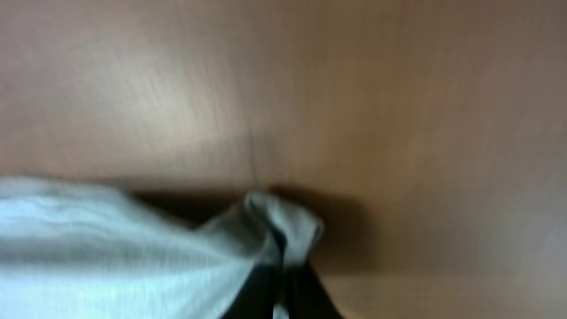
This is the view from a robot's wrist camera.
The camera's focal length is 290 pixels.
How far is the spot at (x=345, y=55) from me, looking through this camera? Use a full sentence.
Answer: The z-distance from the camera to the spot at (x=345, y=55) is 0.073 m.
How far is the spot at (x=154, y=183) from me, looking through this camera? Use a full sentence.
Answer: The z-distance from the camera to the spot at (x=154, y=183) is 0.104 m.
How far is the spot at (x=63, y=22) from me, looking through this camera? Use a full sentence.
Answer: The z-distance from the camera to the spot at (x=63, y=22) is 0.093 m.
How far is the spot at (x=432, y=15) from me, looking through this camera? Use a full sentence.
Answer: The z-distance from the camera to the spot at (x=432, y=15) is 0.065 m.
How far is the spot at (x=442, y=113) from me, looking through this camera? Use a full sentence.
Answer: The z-distance from the camera to the spot at (x=442, y=113) is 0.071 m.
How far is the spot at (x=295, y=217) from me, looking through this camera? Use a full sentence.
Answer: The z-distance from the camera to the spot at (x=295, y=217) is 0.091 m.
